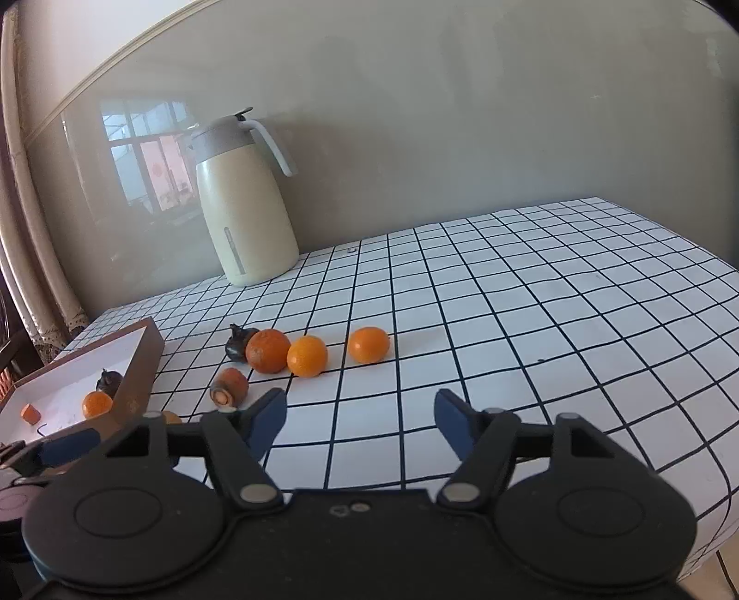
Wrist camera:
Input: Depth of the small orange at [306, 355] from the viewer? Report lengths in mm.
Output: 280 millimeters, roughly.
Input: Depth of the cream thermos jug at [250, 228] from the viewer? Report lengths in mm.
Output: 490 millimeters, roughly.
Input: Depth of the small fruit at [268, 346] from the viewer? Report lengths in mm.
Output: 297 millimeters, roughly.
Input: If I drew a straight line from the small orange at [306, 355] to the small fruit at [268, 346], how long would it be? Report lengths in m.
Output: I'd say 0.042 meters.
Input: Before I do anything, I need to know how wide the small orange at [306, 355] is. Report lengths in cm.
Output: The small orange at [306, 355]: about 3.4 centimeters.
